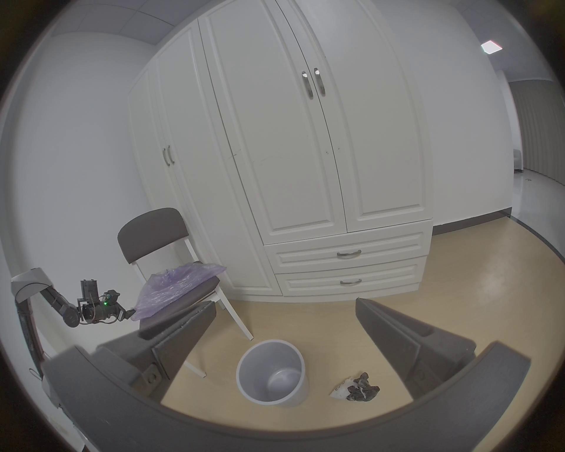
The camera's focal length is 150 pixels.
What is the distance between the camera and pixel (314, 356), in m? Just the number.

0.552

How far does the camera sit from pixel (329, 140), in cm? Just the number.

49.6

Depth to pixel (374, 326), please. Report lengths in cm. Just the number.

6.8

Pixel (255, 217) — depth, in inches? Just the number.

27.6

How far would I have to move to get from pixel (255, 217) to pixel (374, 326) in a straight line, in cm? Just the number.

66.3

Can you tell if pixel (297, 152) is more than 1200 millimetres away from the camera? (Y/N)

N

